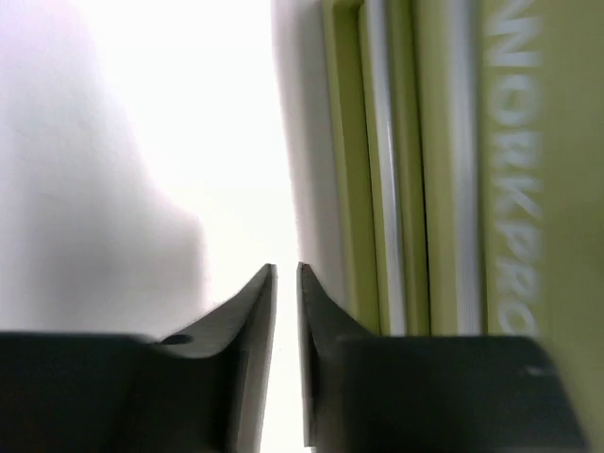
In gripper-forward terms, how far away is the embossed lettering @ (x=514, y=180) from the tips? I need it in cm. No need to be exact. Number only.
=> 2
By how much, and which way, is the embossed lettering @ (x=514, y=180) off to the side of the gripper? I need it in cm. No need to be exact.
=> 9 to the right
